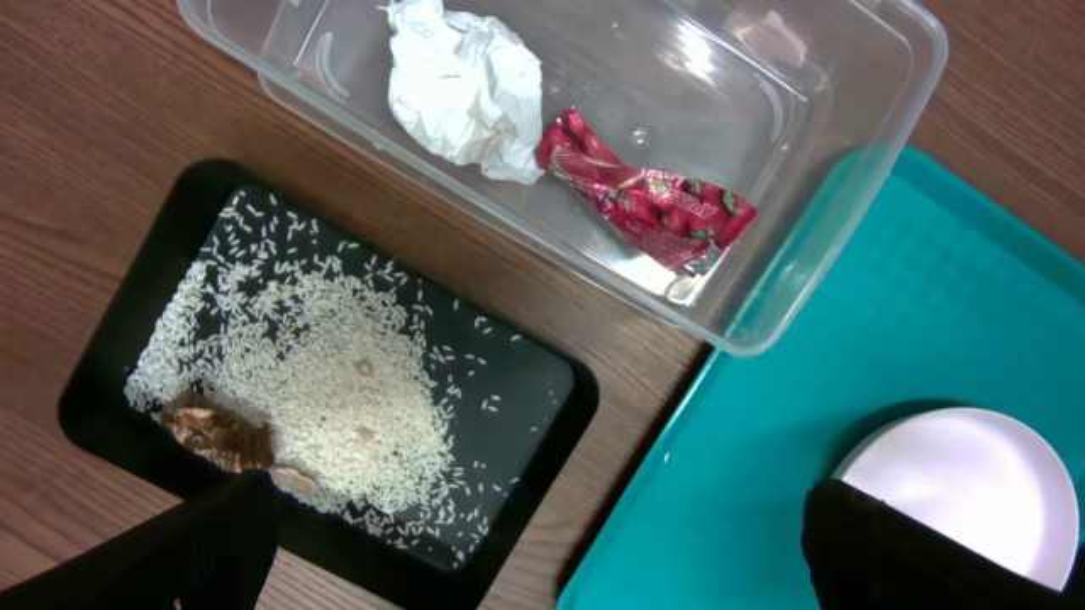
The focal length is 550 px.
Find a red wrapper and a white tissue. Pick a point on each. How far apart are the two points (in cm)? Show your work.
Red wrapper: at (675, 214), depth ≈ 30.8 cm
White tissue: at (465, 83), depth ≈ 30.4 cm
Gap in the image plane ≈ 13.7 cm
Depth gap = 30.8 - 30.4 = 0.4 cm
Straight-line distance = √(gap in the image plane² + depth gap²) = √(13.7² + 0.4²) = 13.7 cm
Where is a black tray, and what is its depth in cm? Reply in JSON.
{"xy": [521, 441], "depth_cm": 36.6}
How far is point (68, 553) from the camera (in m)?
0.355
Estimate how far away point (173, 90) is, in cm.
33.1
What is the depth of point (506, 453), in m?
0.365
